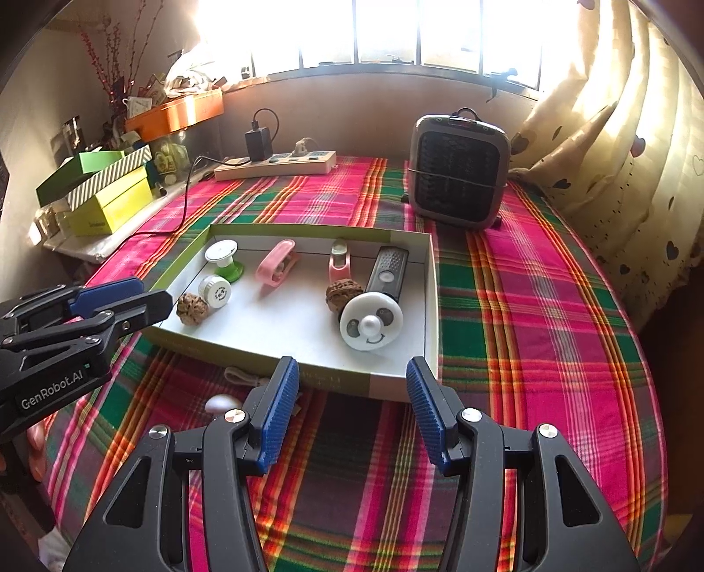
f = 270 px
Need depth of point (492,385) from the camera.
16.7 centimetres
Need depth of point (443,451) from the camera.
6.4 centimetres
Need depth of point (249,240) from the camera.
27.7 centimetres
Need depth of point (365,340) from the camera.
18.4 centimetres
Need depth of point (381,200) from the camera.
36.1 centimetres
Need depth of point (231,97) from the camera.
53.1 centimetres
